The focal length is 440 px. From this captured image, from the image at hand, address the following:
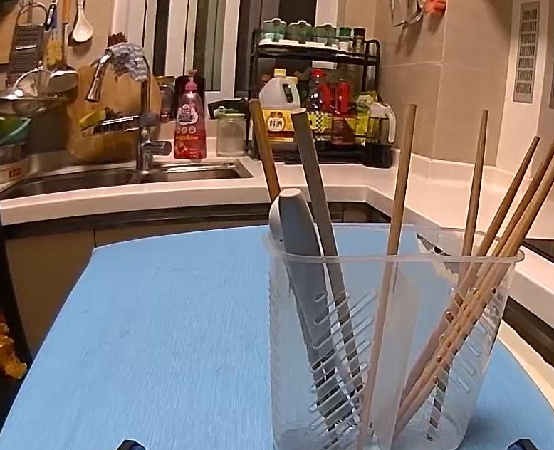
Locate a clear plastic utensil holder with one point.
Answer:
[385,354]

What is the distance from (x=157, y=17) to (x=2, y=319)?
3.592 ft

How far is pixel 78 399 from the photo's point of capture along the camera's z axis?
12.67 inches

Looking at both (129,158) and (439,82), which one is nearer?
(439,82)

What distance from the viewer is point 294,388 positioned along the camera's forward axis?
0.794ft

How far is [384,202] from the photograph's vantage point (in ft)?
2.837

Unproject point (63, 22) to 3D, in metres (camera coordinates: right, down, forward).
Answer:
(-0.697, -0.690, 1.200)

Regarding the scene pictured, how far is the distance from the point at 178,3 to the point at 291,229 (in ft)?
4.809

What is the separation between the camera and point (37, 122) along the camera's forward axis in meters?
1.194

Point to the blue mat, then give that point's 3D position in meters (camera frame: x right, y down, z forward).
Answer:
[200,354], at (-0.073, 0.119, 0.394)

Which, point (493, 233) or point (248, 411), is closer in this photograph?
point (493, 233)

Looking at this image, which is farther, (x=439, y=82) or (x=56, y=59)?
(x=56, y=59)

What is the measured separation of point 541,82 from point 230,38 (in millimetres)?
996

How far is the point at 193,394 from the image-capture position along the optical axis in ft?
1.106

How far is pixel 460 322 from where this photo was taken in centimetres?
24.1

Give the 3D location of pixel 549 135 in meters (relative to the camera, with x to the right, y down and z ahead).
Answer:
(0.689, -0.269, 0.971)

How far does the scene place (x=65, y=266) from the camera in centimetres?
86.3

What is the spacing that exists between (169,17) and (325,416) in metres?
1.490

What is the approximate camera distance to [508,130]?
106.3 centimetres
